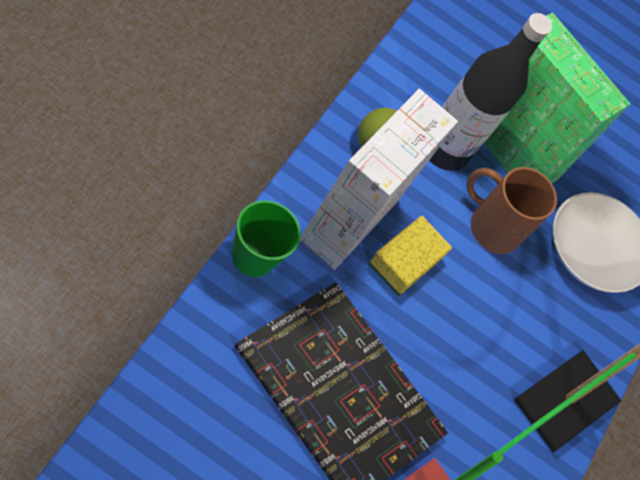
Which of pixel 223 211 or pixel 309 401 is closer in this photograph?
pixel 309 401

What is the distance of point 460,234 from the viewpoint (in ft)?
5.510

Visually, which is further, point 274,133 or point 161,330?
point 274,133

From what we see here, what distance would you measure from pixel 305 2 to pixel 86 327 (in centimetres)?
96.8

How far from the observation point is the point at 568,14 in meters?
1.923

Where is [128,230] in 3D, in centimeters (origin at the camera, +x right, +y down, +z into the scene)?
(-38.3, -1.9, 244.6)

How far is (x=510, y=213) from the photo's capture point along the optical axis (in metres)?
1.600

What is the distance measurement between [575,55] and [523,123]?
12.6 centimetres

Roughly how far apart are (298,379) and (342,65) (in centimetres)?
140.9

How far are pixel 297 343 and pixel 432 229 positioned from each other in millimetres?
250

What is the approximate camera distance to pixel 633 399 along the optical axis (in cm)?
262.6

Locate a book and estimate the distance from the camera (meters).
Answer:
(341, 389), 1.511 meters

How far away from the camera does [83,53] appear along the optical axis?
102.21 inches

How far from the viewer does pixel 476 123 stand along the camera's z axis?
5.291 feet

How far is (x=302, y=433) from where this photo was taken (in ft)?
4.825

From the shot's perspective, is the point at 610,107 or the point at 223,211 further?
the point at 223,211

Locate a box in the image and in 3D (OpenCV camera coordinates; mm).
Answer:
(377,178), at (67, -71, 1421)

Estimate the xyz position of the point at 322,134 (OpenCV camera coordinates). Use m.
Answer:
(0.003, -0.145, 1.684)

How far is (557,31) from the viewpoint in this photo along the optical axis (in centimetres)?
160.4
